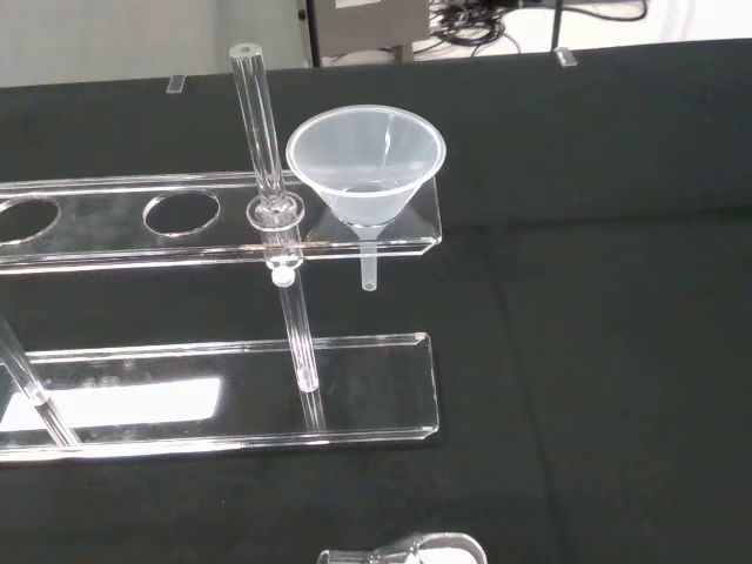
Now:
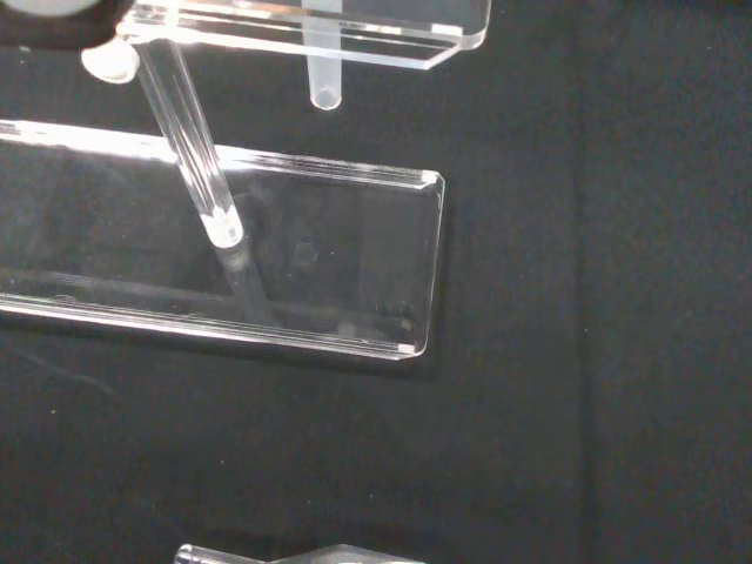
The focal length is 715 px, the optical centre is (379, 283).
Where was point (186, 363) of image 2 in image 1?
[297, 460]
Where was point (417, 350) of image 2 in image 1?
[434, 428]
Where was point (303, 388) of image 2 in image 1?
[370, 462]
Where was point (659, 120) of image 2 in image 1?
[547, 287]
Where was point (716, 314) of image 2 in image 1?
[603, 384]
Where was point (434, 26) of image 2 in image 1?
[421, 238]
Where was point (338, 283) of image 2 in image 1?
[379, 402]
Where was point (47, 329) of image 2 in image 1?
[210, 455]
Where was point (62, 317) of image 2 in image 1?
[218, 447]
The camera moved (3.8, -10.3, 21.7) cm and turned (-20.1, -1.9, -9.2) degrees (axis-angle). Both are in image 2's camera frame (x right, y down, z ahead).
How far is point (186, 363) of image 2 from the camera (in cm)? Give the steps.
Match in image 1: (297, 460)
Lens distortion: small
Without the rotation = (297, 460) rotated by (20.1, 1.9, 9.2) degrees = (316, 193)
Shift in y = 193 − 363 = -170 px
Pixels from centre = 193 − 283 = -90 px
Depth = (focal length × move down − pixels from centre × move ahead) ÷ shift = (715 × (-10.3) − (-90) × 21.7) ÷ (-170) = (-7364.5 − (-1953)) ÷ (-170) = -5411.5 ÷ (-170) = 31.8 cm
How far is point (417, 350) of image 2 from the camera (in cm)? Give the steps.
Match in image 1: (434, 428)
Lens distortion: small
Without the rotation = (434, 428) rotated by (20.1, 1.9, 9.2) degrees = (454, 184)
Shift in y = 184 − 350 = -166 px
Pixels from centre = 184 − 283 = -99 px
Depth = (focal length × move down − pixels from centre × move ahead) ÷ shift = (715 × (-10.3) − (-99) × 21.7) ÷ (-166) = (-7364.5 − (-2148.3)) ÷ (-166) = -5216.2 ÷ (-166) = 31.4 cm
